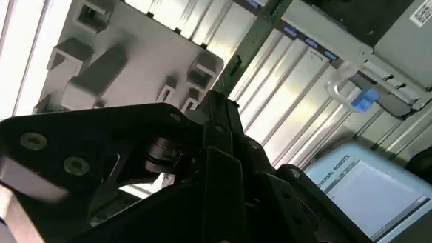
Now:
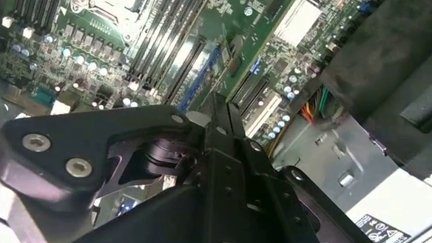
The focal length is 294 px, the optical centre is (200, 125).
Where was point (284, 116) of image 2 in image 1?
out of view
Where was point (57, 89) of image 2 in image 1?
out of view
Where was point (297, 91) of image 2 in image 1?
out of view
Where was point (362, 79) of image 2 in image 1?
out of view
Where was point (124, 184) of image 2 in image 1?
on the gripper
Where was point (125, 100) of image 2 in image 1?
out of view
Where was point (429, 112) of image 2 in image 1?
out of view
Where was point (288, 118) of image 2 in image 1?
out of view
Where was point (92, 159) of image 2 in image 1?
on the gripper
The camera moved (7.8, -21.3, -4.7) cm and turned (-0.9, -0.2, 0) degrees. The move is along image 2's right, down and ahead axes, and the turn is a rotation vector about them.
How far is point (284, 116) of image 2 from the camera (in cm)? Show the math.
In image 1: out of view, so can't triangulate
Estimated depth ≈ 33.8 cm
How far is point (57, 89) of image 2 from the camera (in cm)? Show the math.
In image 1: out of view, so can't triangulate
Estimated depth ≈ 32.1 cm
